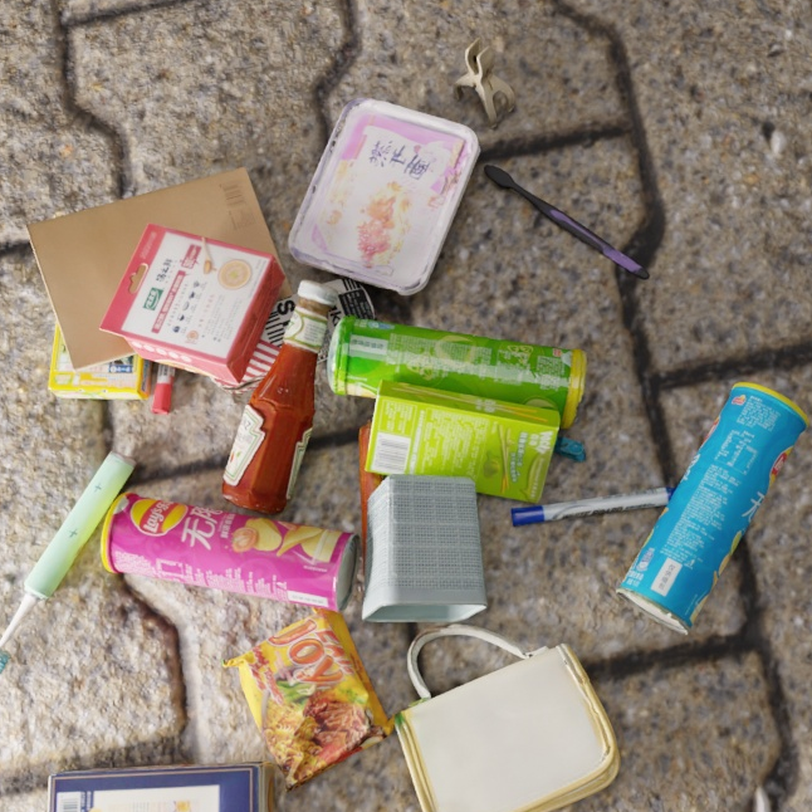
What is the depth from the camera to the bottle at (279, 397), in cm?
101.0
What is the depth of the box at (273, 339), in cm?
105.1
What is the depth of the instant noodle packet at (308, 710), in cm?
97.7
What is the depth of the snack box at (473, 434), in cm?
99.1
